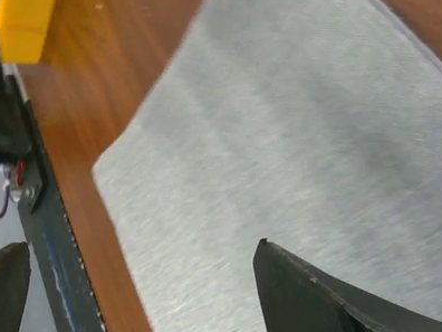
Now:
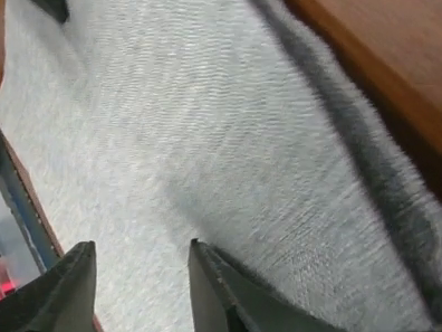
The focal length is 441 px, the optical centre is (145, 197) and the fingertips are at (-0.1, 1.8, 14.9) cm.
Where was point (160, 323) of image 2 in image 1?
out of view
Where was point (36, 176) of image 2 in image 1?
[128, 227]
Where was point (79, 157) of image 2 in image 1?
[216, 220]
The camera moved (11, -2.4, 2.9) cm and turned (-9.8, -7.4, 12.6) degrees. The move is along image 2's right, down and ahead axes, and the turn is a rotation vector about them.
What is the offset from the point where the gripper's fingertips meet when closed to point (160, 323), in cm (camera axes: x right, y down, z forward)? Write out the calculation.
Same point in image 1: out of view, so can't triangulate
Estimated depth ≈ 21.0 cm
Right of the camera = (x − centre x) × depth ÷ focal length = (160 − 145) × 21.0 ÷ 441 = 0.7 cm
Down from the camera = (y − centre y) × depth ÷ focal length = (323 − 197) × 21.0 ÷ 441 = 6.0 cm
Offset = (right, down, depth) − fingertips = (0.7, 6.0, 21.0) − (-0.1, 1.8, 14.9) = (0.8, 4.2, 6.1) cm
Is that point where the fingertips would close? no
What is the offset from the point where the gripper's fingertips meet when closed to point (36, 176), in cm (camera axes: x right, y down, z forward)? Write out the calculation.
Same point in image 1: (128, 227)
Lens distortion: small
With the camera's turn undone = (128, 227) rotated by (9.8, 7.4, -12.6) degrees = (183, 149)
Shift in x = 183 − 36 = 147 px
Pixels from centre = 183 − 145 = 38 px
Depth = (focal length × move right − pixels from centre × move ahead) ÷ shift = (441 × 11 − 38 × 2.9) ÷ 147 = (4851 − 110.2) ÷ 147 = 4740.8 ÷ 147 = 32.3 cm
Right of the camera = (x − centre x) × depth ÷ focal length = (36 − 145) × 32.3 ÷ 441 = -8.0 cm
Down from the camera = (y − centre y) × depth ÷ focal length = (176 − 197) × 32.3 ÷ 441 = -1.5 cm
Offset = (right, down, depth) − fingertips = (-8.0, -1.5, 32.3) − (-0.1, 1.8, 14.9) = (-7.9, -3.3, 17.4) cm
Is that point where the fingertips would close? no
